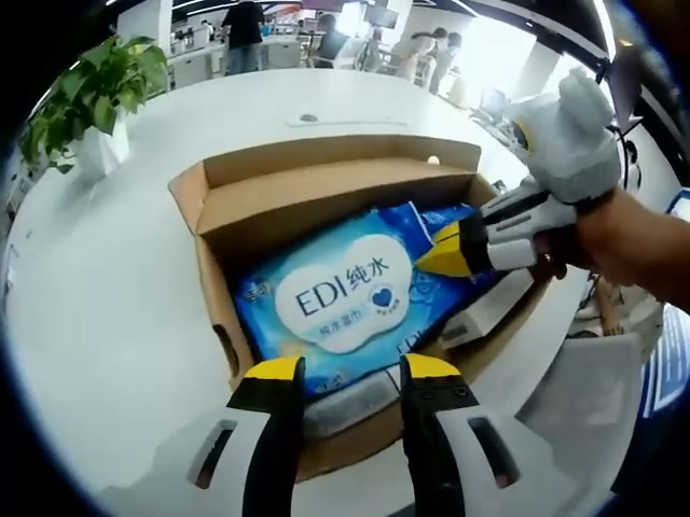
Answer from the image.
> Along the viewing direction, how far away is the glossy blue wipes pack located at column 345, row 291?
About 16.9 cm.
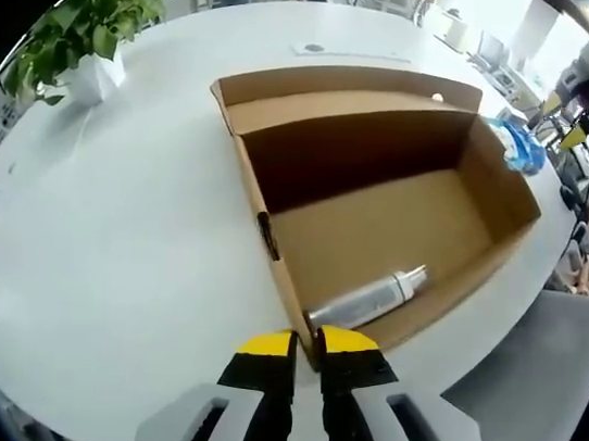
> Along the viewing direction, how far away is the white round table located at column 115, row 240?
About 20.0 cm.
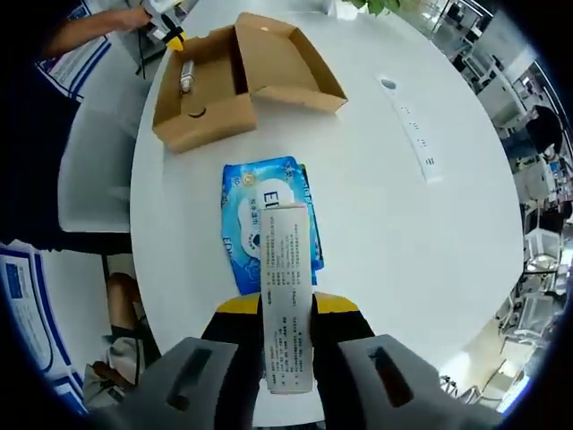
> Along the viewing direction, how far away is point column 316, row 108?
About 30.7 cm.
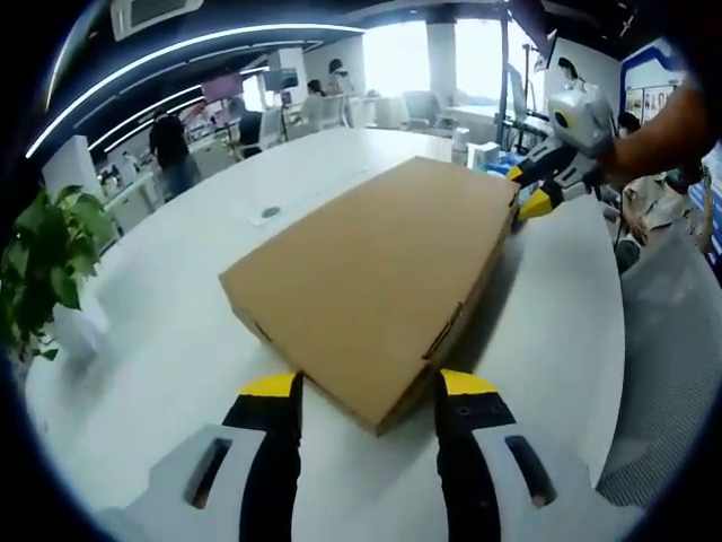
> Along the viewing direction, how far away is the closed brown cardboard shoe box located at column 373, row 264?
About 14.7 cm.
